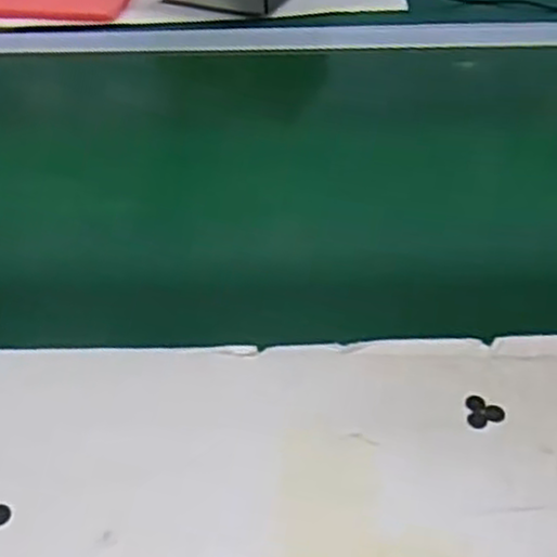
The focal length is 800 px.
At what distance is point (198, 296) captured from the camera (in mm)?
1434

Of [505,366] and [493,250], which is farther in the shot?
[493,250]

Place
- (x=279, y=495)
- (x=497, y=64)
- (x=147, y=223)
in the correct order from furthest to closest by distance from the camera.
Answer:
(x=147, y=223) → (x=497, y=64) → (x=279, y=495)

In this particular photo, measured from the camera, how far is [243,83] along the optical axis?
4.291 feet

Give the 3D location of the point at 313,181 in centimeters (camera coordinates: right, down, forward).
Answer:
(6.0, -16.6, 136.7)

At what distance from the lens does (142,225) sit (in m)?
1.380

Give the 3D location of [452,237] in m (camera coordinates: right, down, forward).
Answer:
(0.294, -0.070, 1.378)

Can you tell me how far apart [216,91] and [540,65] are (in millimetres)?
514

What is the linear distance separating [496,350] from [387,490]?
10.3 cm

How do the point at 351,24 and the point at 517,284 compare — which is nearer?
the point at 351,24

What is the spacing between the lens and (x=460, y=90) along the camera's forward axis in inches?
50.73

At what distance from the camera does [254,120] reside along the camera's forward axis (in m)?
1.336

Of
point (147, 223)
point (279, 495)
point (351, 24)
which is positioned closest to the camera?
point (279, 495)

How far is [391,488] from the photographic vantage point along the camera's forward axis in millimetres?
383

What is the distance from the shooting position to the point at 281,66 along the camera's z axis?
1.295 m

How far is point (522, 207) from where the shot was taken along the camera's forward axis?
4.466ft

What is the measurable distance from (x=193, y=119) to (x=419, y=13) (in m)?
0.624

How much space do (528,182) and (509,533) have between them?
3.504 feet

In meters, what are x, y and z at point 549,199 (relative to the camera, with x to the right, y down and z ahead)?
(0.451, -0.132, 1.360)

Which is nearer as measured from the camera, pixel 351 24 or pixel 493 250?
pixel 351 24

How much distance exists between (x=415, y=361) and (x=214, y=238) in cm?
100.8

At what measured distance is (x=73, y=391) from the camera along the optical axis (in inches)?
15.82

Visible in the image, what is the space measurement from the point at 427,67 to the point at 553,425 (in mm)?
967
